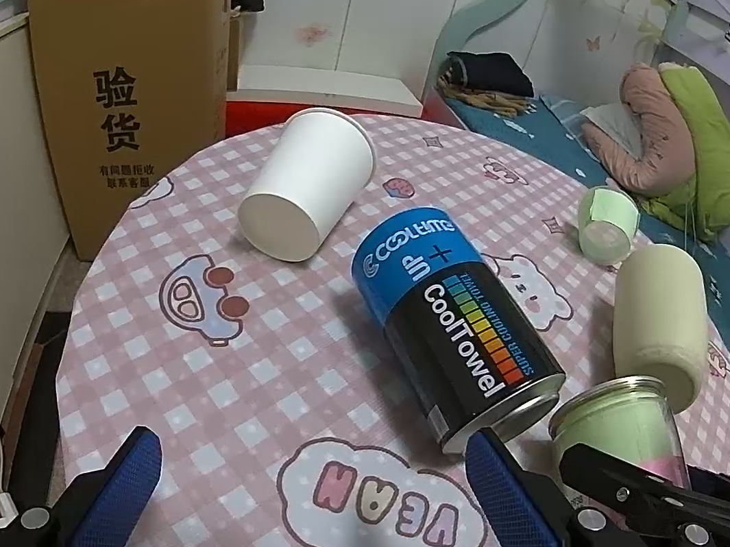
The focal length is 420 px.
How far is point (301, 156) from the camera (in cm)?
23.4
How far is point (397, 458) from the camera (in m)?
0.183
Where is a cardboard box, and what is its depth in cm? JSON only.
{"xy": [127, 49], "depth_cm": 70.0}
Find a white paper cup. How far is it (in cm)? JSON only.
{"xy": [321, 160], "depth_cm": 23.6}
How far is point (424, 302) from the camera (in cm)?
17.5
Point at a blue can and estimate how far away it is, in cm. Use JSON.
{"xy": [478, 367], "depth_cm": 15.1}
